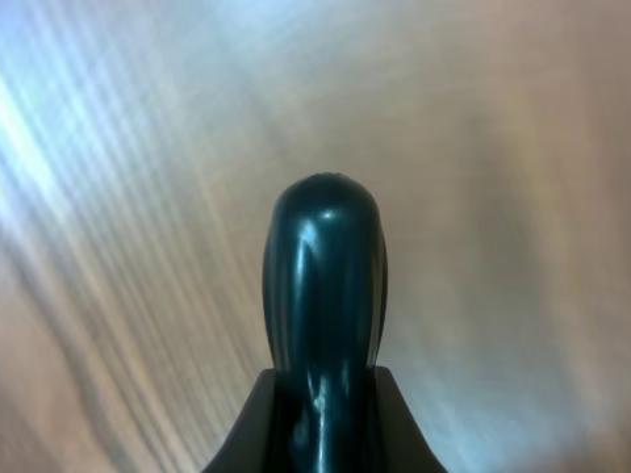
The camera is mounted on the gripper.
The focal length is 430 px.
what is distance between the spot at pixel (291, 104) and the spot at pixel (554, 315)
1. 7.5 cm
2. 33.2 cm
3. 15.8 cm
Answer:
3. 15.8 cm
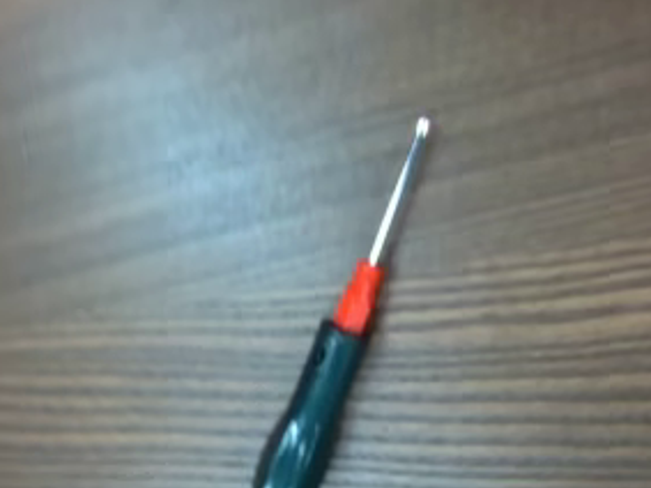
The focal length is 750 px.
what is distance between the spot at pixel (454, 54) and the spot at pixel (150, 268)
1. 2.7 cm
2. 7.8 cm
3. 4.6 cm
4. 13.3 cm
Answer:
4. 13.3 cm
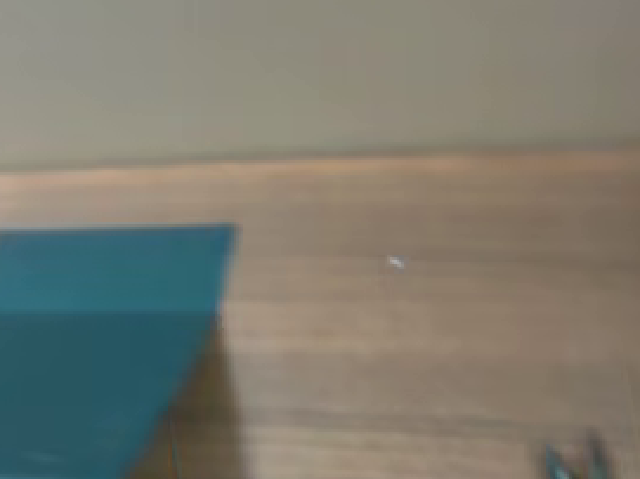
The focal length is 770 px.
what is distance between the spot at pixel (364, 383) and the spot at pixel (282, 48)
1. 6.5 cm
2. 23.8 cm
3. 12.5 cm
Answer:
2. 23.8 cm
